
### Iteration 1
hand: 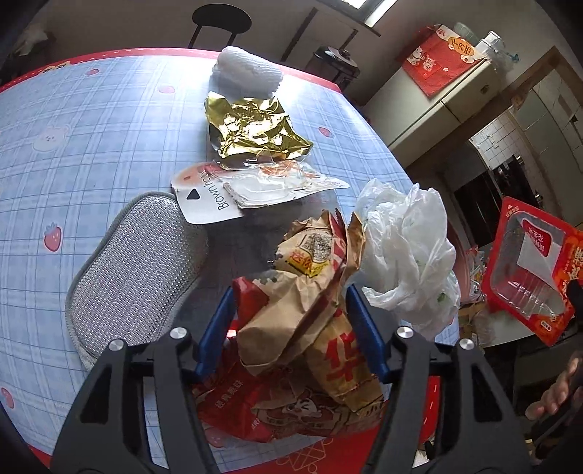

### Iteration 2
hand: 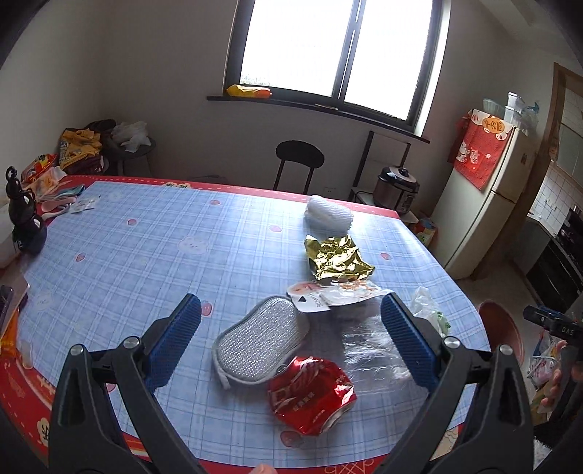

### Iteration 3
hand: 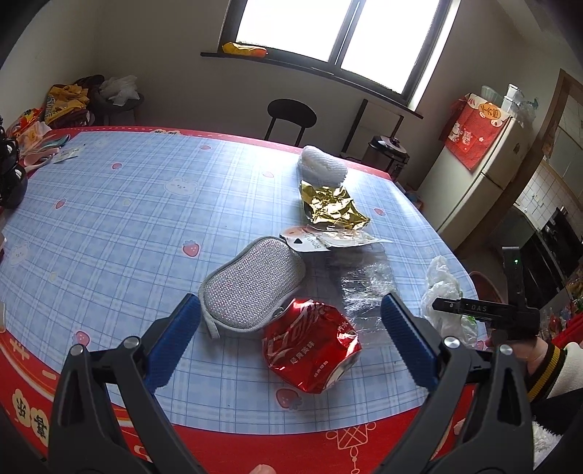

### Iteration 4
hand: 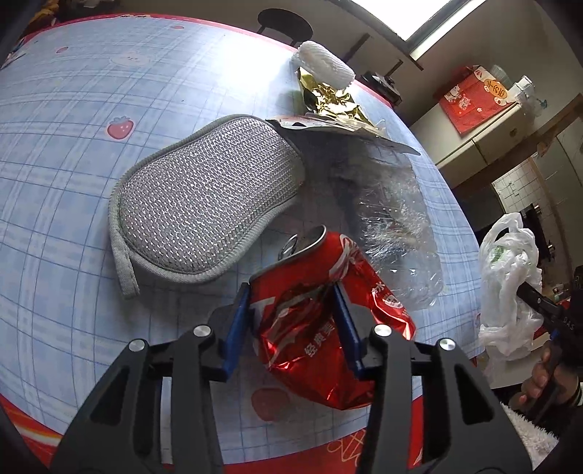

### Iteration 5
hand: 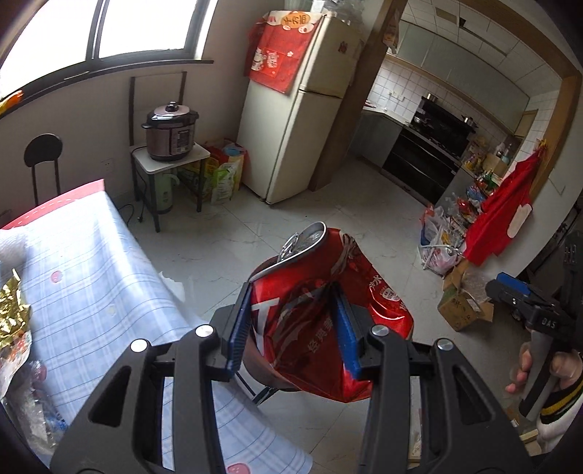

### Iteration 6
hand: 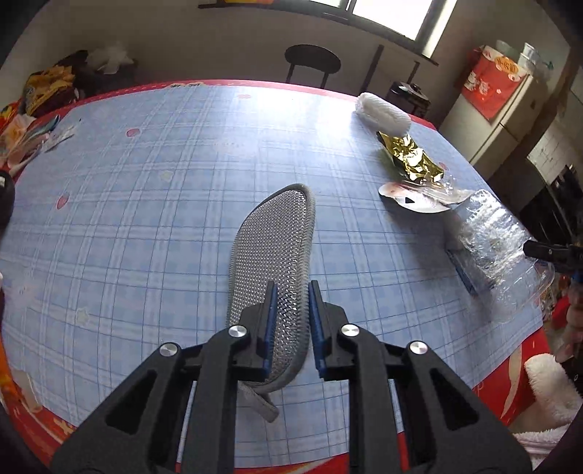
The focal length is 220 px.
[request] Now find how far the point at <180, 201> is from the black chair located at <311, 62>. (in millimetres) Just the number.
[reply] 903
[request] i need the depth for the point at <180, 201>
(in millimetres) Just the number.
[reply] 225
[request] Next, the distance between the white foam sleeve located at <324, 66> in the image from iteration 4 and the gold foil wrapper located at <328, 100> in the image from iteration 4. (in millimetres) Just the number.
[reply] 116
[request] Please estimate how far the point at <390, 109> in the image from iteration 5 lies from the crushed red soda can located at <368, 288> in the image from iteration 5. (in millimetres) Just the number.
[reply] 3608
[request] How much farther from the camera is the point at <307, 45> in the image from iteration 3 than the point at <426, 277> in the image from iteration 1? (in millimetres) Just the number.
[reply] 898
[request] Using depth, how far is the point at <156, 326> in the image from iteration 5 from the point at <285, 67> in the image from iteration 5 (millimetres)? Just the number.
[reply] 1360
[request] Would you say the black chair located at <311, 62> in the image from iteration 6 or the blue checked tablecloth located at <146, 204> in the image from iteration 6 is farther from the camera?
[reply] black chair
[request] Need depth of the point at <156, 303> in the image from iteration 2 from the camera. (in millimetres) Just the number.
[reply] 302
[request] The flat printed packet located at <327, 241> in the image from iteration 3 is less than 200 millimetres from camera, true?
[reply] no
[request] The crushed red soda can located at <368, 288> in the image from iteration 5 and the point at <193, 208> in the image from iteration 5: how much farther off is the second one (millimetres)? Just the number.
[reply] 1267
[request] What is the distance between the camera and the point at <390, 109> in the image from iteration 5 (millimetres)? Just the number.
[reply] 2796
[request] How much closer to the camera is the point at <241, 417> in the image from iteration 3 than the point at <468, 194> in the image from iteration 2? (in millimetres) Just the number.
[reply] 1102
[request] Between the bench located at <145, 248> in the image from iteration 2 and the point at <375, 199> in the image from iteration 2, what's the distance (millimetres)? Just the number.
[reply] 1315
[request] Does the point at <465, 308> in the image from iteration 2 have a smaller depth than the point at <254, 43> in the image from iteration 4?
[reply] no
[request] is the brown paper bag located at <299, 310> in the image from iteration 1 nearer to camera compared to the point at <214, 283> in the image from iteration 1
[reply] yes
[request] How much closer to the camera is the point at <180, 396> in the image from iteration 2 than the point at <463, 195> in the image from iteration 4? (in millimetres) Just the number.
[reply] 1429
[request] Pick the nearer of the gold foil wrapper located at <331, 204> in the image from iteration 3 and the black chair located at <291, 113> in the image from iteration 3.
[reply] gold foil wrapper
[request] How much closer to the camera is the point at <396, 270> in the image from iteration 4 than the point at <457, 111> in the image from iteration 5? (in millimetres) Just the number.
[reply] 2007
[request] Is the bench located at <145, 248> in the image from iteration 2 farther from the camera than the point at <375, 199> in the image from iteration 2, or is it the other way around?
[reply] point at <375, 199> in the image from iteration 2
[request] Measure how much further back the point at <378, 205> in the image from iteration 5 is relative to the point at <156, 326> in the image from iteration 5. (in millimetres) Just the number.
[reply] 1993
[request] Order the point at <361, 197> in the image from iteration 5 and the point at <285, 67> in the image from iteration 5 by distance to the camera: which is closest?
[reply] point at <285, 67> in the image from iteration 5
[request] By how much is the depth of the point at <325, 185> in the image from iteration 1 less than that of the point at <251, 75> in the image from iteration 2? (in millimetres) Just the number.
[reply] 896
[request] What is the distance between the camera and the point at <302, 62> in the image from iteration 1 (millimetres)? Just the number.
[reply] 1144
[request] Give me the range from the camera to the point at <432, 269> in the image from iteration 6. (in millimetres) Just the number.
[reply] 245
